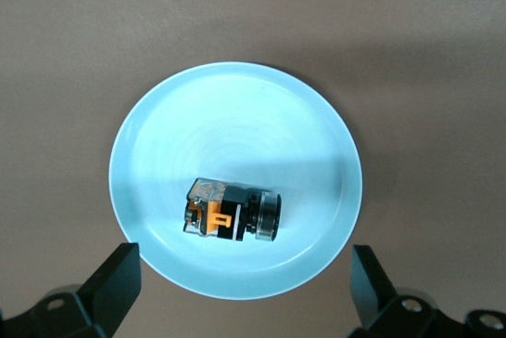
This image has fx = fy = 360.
How far should the end effector advance along its axis to be level with the light blue plate near (245, 123) (centimeters)? -> 10.8
Move the jaws to point at the light blue plate near (245, 123): how far each way (centimeters)? Positive means left and up. -> (+0.7, +5.6)
